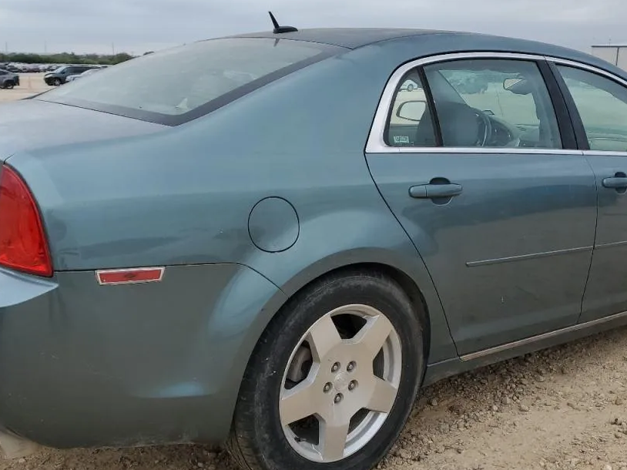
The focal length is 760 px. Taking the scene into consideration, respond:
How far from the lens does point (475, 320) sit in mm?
2969

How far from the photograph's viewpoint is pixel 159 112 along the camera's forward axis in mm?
2547

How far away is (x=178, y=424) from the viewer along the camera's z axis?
89.5 inches

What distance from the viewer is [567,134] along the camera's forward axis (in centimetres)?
332

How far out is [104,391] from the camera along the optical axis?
2143 mm

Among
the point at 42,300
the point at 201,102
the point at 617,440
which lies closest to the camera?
the point at 42,300

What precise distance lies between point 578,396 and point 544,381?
0.64ft

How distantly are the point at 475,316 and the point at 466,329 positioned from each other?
0.06 meters

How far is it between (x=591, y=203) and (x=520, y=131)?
0.44m

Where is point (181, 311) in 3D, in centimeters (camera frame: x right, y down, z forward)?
(-38, 22, 218)

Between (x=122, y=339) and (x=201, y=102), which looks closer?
(x=122, y=339)

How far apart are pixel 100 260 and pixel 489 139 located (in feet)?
5.55

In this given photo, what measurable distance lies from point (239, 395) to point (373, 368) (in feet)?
1.79

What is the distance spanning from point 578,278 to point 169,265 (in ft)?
6.39

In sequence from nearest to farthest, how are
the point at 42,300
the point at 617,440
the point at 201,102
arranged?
the point at 42,300 → the point at 201,102 → the point at 617,440

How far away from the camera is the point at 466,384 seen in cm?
356

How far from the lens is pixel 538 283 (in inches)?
123

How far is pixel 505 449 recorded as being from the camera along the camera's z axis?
2.95 meters

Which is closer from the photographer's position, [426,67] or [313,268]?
[313,268]

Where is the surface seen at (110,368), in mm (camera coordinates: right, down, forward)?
(-565, 373, 2126)

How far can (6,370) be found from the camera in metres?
2.05

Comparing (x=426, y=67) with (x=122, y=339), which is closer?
(x=122, y=339)

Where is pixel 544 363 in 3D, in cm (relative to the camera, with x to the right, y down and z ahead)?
(116, 64, 381)
